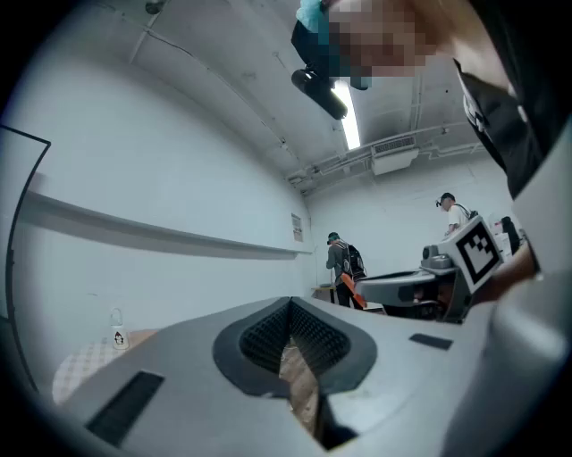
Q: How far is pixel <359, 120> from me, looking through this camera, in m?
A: It's roughly 1.713 m from the lens.
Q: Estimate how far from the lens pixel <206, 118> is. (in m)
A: Roughly 1.219 m from the viewpoint.
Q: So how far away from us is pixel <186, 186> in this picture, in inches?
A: I'd estimate 37.6 in.
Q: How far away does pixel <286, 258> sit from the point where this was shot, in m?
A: It's about 2.231 m away.
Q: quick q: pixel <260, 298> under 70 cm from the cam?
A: nope
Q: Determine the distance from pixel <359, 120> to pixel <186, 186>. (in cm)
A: Roughly 262.1 cm in a straight line.
